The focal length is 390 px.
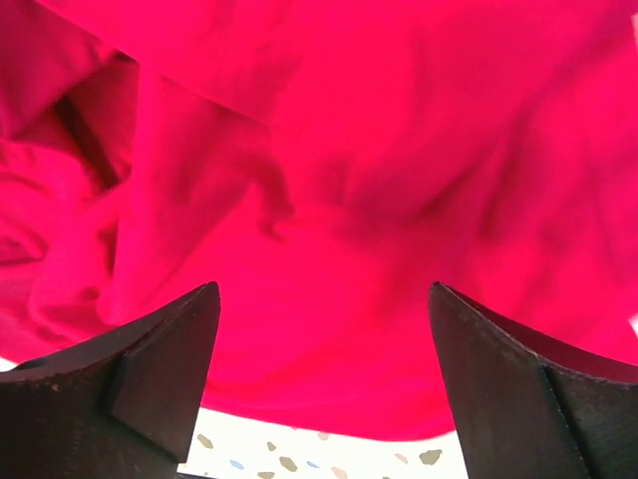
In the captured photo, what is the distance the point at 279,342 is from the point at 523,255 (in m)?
0.135

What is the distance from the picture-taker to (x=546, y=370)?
0.071 metres

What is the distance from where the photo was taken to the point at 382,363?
21.8 centimetres

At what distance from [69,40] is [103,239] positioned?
8.4cm

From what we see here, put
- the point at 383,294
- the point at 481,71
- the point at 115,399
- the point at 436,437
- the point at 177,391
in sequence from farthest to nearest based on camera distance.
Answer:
1. the point at 436,437
2. the point at 383,294
3. the point at 481,71
4. the point at 177,391
5. the point at 115,399

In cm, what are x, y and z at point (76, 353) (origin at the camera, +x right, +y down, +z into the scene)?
(-5.3, 2.3, 8.2)

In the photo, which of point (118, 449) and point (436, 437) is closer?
point (118, 449)

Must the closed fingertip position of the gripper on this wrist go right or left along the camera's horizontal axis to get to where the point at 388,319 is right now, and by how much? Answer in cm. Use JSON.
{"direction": "right", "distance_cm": 3.3}

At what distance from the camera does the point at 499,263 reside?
0.176 meters

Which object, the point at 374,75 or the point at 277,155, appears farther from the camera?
the point at 277,155

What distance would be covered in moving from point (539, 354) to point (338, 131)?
11.7 centimetres

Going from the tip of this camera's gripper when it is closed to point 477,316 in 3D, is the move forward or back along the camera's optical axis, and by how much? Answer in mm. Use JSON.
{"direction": "back", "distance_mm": 44}

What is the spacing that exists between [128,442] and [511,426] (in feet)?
0.269

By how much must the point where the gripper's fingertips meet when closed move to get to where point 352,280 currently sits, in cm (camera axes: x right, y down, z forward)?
(1.4, 0.0, 4.7)

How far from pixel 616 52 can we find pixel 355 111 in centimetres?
9.1

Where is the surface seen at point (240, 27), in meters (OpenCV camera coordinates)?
(-0.032, -0.081, 0.144)

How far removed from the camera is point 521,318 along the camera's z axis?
7.30 inches

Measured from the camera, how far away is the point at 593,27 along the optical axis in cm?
12.8

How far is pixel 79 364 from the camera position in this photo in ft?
0.240

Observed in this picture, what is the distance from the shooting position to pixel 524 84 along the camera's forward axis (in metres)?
0.140

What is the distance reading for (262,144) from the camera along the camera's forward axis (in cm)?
17.2

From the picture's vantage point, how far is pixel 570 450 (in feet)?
0.214

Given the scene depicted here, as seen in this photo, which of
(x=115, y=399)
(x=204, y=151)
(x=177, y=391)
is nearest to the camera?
(x=115, y=399)

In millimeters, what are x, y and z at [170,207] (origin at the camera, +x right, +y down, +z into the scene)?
(-69, -17, 174)

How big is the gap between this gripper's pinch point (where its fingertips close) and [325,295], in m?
0.055

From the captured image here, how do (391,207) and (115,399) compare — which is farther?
(391,207)

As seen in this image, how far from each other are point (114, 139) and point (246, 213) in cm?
6.9
